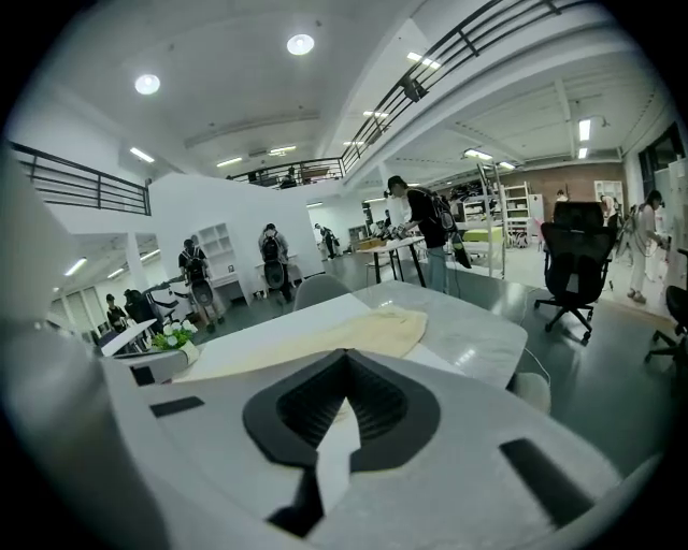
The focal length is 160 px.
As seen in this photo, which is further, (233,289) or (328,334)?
(233,289)

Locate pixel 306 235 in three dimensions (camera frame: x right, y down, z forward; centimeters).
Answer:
(-99.1, -86.1, 392.9)

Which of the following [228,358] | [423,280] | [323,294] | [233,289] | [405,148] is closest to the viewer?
[228,358]

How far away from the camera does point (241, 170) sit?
6.120 meters

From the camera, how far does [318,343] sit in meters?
0.468

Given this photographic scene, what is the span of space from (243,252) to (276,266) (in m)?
1.572

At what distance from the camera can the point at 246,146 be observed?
17.688 feet

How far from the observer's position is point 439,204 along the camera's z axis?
4.476ft

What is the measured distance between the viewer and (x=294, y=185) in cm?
509.5

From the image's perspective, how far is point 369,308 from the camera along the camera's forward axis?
0.611 metres

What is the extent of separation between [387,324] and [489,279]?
2.578 metres

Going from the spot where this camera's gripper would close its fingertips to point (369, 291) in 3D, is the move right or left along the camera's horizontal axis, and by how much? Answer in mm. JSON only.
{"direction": "right", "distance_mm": 115}

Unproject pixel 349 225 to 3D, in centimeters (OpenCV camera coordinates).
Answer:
(12.5, -174.8, 612.3)

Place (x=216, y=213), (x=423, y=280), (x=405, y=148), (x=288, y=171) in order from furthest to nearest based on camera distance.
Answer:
(x=288, y=171) > (x=216, y=213) > (x=405, y=148) > (x=423, y=280)

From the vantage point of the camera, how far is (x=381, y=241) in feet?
6.817

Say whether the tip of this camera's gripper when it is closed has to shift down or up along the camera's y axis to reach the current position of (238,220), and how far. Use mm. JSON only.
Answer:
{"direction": "up", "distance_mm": 1201}

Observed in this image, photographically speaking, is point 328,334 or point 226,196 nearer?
point 328,334

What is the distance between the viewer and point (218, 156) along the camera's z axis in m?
5.192

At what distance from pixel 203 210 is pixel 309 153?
6429 millimetres

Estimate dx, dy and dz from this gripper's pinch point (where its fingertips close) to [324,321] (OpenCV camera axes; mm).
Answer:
(-79, 143, 490)

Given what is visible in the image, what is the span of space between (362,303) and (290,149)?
8.824 metres

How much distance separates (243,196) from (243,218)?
1.784 feet

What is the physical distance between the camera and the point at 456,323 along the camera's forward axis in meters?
0.401

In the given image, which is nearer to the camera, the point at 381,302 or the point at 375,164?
the point at 381,302

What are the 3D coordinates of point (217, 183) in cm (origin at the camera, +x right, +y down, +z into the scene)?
(-301.7, -204.1, 293.1)

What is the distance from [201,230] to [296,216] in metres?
2.259

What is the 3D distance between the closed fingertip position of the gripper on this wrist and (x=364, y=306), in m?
0.548
